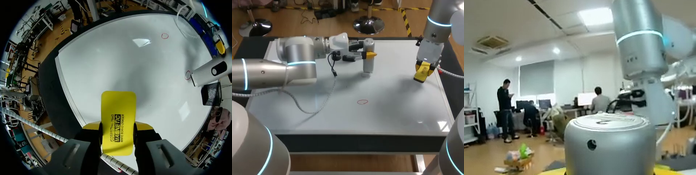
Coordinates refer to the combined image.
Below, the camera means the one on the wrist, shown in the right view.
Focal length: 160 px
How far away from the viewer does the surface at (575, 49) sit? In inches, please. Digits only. 189.7
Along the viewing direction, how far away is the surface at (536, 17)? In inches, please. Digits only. 116.2
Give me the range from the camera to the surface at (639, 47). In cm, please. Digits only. 27.4
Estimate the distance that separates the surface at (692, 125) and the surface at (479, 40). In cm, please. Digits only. 615.7
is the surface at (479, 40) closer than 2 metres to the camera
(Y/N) N.
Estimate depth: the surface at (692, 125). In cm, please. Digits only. 371.0
